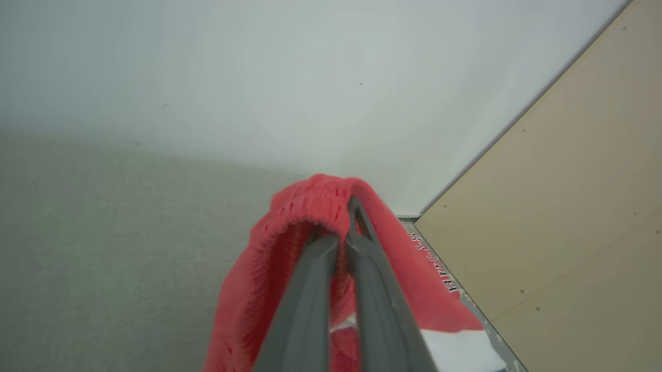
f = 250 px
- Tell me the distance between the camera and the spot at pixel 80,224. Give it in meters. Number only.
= 0.228
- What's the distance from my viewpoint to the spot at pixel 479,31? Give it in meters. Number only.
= 0.589
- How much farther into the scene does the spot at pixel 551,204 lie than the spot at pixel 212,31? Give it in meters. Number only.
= 0.344
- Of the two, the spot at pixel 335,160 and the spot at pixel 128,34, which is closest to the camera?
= spot at pixel 128,34
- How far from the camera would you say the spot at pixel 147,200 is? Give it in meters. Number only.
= 0.292
